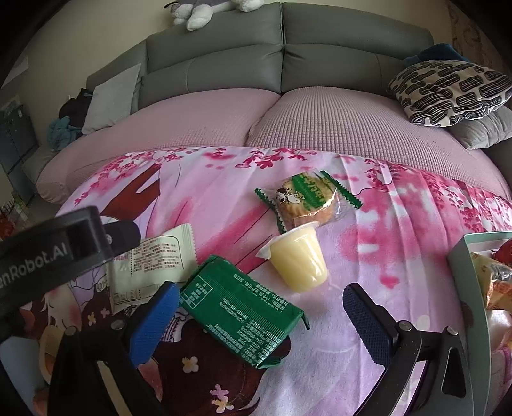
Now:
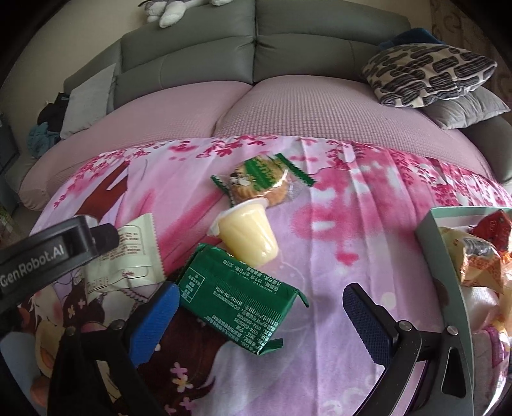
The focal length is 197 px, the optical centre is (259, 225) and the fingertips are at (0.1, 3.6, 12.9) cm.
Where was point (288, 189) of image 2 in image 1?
[335, 209]
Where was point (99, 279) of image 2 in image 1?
[130, 291]
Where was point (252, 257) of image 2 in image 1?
[302, 282]
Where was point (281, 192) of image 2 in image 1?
[328, 212]
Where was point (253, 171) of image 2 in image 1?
[301, 188]
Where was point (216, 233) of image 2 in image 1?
[266, 257]
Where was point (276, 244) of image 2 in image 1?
[326, 267]
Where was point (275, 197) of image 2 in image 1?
[323, 217]
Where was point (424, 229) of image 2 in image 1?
[455, 255]
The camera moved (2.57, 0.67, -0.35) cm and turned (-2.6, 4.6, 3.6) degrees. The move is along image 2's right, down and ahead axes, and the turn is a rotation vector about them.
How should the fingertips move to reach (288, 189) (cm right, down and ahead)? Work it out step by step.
Same point in image 1: (335, 209)
Lens distortion: too large to triangulate
Depth by eye ≈ 16.3 cm
Right of the camera = (x − centre x) × depth / focal length = (288 − 259) × 16.3 / 197 = 2.4 cm
Down from the camera = (y − centre y) × depth / focal length = (189 − 225) × 16.3 / 197 = -3.0 cm
From the fingertips = (right, down, depth) − fingertips = (2.4, -3.0, 16.3) − (0.1, 3.6, 12.9) = (2.3, -6.6, 3.4) cm
Would the fingertips close on that exact spot? no
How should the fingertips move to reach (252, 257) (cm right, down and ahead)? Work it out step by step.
Same point in image 1: (302, 282)
Lens distortion: too large to triangulate
Depth by eye ≈ 12.3 cm
Right of the camera = (x − centre x) × depth / focal length = (252 − 259) × 12.3 / 197 = -0.4 cm
Down from the camera = (y − centre y) × depth / focal length = (257 − 225) × 12.3 / 197 = 2.0 cm
From the fingertips = (right, down, depth) − fingertips = (-0.4, 2.0, 12.3) − (0.1, 3.6, 12.9) = (-0.5, -1.6, -0.6) cm
Would the fingertips close on that exact spot? maybe
